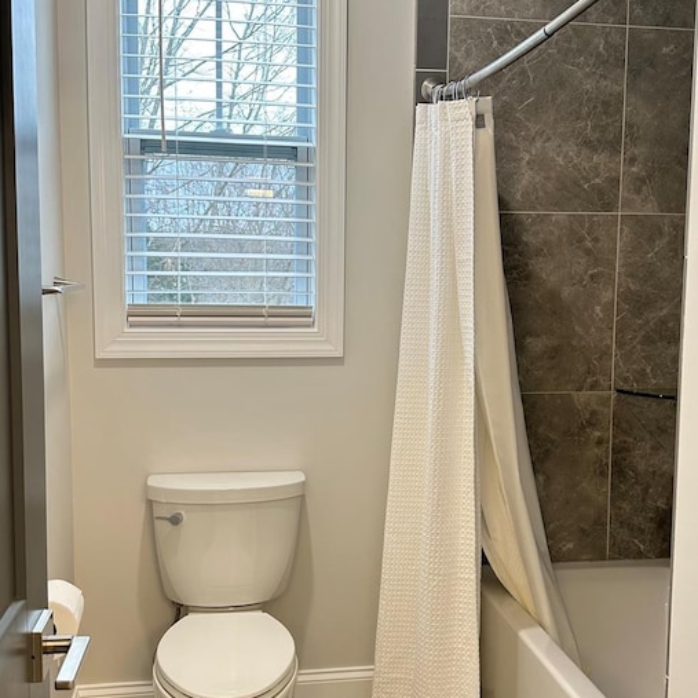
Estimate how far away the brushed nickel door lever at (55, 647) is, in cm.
103.5
